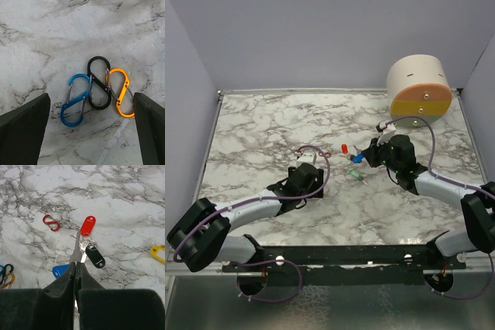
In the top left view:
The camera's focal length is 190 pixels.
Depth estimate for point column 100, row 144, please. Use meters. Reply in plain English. I'd say 0.187 metres.
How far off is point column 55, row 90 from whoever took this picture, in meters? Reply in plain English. I'd estimate 0.180 metres.
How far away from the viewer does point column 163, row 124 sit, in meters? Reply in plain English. I'd say 0.081 metres.
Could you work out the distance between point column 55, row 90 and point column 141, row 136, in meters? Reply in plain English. About 0.091 metres.
